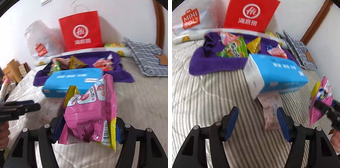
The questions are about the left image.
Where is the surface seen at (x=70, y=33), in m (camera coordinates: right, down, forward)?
(-0.079, -0.298, 0.400)

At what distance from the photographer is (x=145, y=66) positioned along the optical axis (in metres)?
0.232

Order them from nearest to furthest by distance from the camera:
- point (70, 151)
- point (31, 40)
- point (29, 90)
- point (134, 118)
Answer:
point (70, 151) < point (134, 118) < point (29, 90) < point (31, 40)

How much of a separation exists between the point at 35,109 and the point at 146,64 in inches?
15.44

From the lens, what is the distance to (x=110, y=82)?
0.095 m

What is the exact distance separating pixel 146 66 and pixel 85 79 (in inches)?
9.63

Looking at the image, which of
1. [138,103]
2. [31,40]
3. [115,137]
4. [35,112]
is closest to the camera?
[115,137]

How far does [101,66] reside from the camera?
265mm

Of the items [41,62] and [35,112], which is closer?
[35,112]

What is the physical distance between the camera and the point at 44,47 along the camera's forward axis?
1.430 feet

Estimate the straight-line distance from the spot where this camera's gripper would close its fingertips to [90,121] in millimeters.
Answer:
49

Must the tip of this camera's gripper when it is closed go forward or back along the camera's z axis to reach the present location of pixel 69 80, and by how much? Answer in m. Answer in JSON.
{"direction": "forward", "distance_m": 0.059}

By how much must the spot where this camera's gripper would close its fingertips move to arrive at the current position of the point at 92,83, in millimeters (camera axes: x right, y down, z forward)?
(11, -47, 39)

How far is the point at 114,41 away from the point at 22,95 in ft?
2.095

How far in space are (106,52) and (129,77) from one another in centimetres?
20.4

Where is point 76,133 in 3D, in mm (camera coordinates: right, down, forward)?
(-9, 58, 80)

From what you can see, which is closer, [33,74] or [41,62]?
[33,74]

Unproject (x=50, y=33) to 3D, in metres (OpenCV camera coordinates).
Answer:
(-0.221, -0.330, 0.407)

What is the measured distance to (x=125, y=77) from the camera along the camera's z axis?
230 millimetres

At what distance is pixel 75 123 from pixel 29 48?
0.620 metres

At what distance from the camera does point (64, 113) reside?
0.092 meters

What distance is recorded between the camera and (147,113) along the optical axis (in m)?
0.137

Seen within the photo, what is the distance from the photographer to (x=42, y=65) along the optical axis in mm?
494

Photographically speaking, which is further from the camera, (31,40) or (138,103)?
(31,40)

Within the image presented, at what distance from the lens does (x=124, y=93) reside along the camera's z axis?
0.199 m

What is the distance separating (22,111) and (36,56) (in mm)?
504

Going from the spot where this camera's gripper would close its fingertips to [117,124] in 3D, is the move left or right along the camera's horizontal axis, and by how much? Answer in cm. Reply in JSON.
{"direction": "right", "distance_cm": 3.0}
